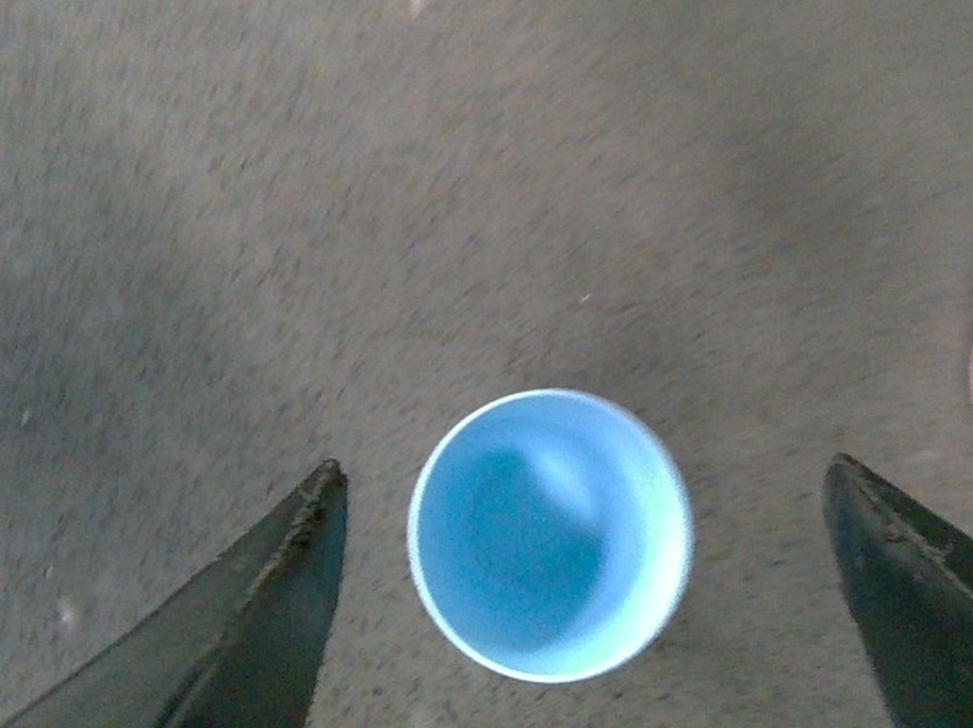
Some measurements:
<question>How much do I need to move up or down, in my own frame, to center the gripper on the cup at (550, 530) (cm)? No need to be exact.</question>
<answer>13 cm down</answer>
<question>how far do the fingers have to go forward to get to the cup at (550, 530)
Report lengths in cm. No need to be exact.</question>
<answer>11 cm</answer>
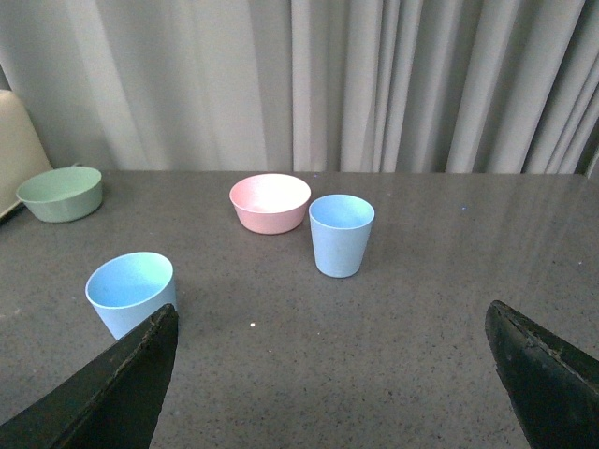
<question>how far do the fingers have to go forward to get to the cup at (342, 219)
Report lengths in cm. No need to be exact.</question>
<answer>35 cm</answer>
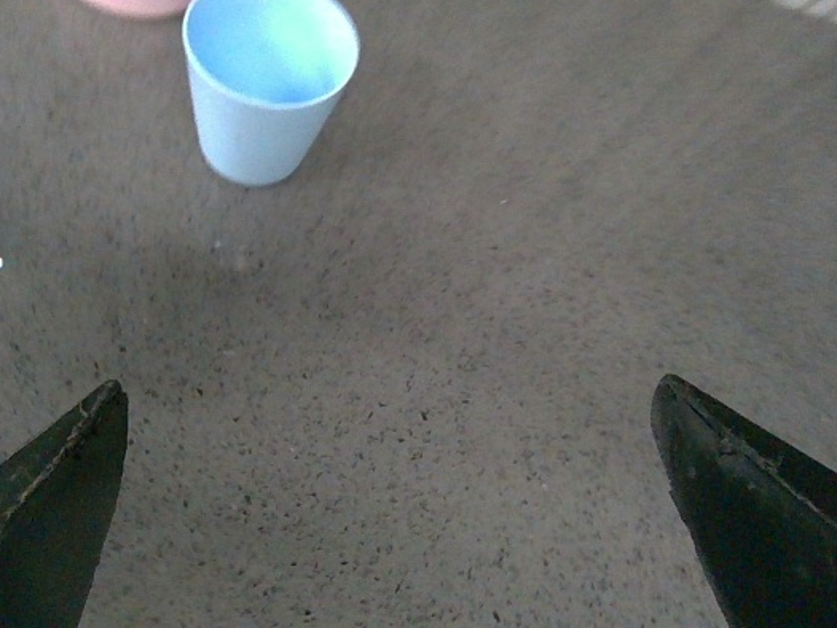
<question>how far do the fingers have to go forward to get to the cup at (268, 39)
Report lengths in cm. No need to be exact.</question>
<answer>25 cm</answer>
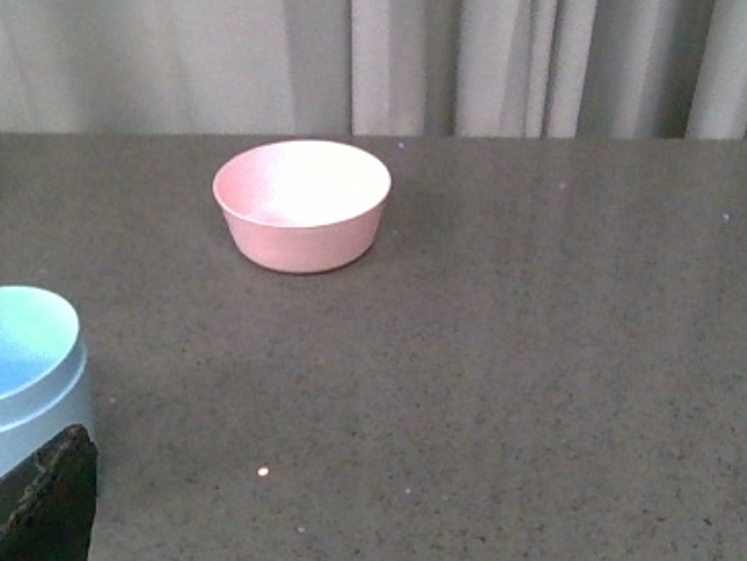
<question>how far do the fingers have to go forward to get to the cup at (9, 342)
Report lengths in cm. No need to be exact.</question>
<answer>23 cm</answer>
